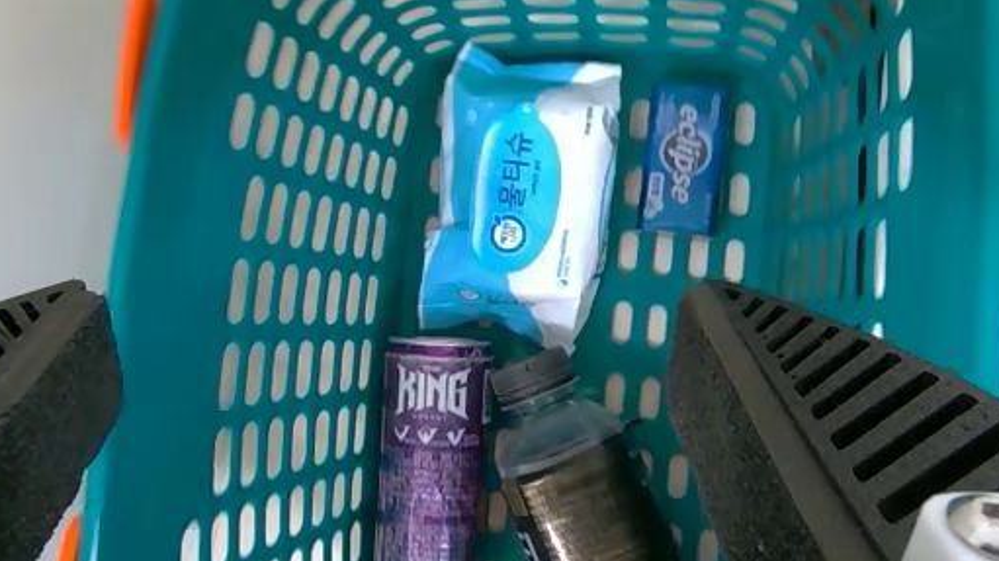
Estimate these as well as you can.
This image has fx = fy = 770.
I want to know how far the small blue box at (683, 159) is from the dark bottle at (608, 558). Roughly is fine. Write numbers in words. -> one hundred ninety-two millimetres
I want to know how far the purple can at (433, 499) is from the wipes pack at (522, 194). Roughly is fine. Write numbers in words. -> one hundred fifty-three millimetres
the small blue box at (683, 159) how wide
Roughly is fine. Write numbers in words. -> thirty-six millimetres
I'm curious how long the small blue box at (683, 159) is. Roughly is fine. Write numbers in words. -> seventy-five millimetres
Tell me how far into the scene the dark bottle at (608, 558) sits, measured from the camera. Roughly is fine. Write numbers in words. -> three hundred twenty-nine millimetres
